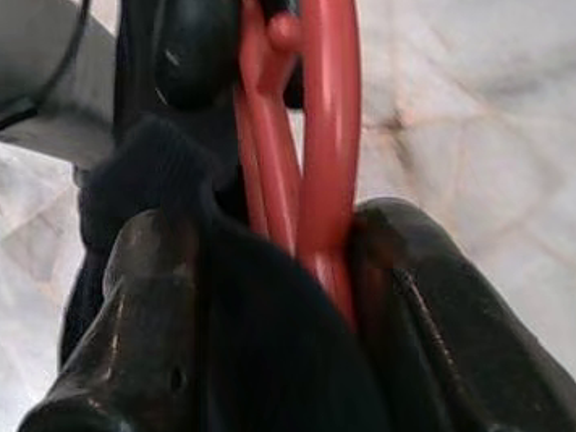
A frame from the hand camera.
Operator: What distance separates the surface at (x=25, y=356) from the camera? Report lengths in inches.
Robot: 33.0
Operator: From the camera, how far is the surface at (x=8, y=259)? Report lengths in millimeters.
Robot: 883
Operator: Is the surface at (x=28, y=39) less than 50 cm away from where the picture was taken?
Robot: Yes
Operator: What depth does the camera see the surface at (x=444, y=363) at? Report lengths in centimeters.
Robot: 6.4
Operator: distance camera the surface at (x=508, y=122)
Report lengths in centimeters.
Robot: 98.7
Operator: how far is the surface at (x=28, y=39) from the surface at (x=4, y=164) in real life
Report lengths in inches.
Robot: 26.3
